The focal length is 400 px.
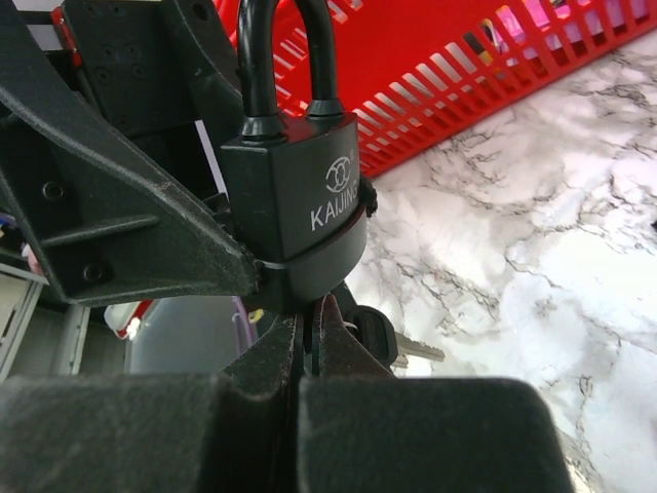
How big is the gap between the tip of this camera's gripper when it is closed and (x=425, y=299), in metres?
0.26

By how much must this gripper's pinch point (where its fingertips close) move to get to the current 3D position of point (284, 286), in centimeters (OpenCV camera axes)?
(-0.7, -0.9, -3.7)

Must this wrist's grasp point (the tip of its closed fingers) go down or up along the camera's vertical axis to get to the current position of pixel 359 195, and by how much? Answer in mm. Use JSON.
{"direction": "up", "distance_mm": 38}

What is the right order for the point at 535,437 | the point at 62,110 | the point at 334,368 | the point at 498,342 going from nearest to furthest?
1. the point at 535,437
2. the point at 334,368
3. the point at 62,110
4. the point at 498,342

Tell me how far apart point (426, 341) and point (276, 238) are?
0.30 m

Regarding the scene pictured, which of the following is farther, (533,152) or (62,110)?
(533,152)

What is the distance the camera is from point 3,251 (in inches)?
86.67

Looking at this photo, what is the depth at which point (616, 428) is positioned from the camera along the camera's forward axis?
244 millimetres

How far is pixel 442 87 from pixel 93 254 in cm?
33.9

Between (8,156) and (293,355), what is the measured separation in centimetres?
11.2

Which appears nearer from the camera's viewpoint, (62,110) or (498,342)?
(62,110)

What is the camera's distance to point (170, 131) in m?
0.18

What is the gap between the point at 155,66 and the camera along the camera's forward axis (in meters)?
0.17

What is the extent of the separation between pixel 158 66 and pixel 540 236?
0.30 metres

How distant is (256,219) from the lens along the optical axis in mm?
105

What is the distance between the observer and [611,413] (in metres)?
0.25

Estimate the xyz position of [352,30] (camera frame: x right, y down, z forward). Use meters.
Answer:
(0.017, -0.174, 0.319)

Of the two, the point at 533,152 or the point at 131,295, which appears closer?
the point at 131,295

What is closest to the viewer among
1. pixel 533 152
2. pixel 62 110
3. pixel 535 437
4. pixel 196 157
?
pixel 535 437

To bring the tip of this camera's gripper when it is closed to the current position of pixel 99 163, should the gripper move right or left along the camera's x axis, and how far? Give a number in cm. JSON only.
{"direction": "left", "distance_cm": 5.9}

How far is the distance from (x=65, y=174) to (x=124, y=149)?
0.110ft

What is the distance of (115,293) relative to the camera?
13.3 centimetres

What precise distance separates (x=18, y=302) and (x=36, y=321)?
0.39 metres

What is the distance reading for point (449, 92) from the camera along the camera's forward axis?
1.246 ft

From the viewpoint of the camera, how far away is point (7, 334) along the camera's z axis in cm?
206.4

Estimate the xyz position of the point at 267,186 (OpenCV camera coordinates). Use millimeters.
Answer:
(-16, -15, 99)

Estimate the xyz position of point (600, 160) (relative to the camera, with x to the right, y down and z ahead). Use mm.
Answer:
(213, -70, 316)
